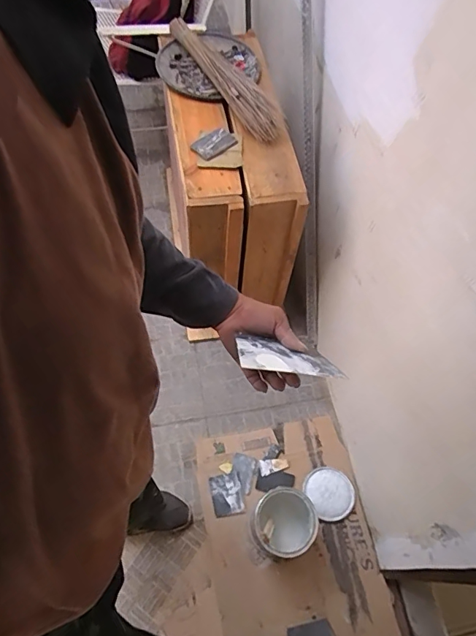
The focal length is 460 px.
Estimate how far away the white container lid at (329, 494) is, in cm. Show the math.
Edge pixels: (328, 466), (328, 522)
True size ≈ 17.2 cm
Size in pixels = 522 − 466 = 56 px
Distance = focal length × true size / size in pixels = 460 × 17.2 / 56 = 141.3 cm
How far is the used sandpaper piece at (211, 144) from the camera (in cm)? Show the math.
Edge pixels: (196, 154), (233, 133)
True size ≈ 11.1 cm
Size in pixels = √((233 − 196)² + (154 − 133)²) = 43 px
Distance = focal length × true size / size in pixels = 460 × 11.1 / 43 = 118.7 cm
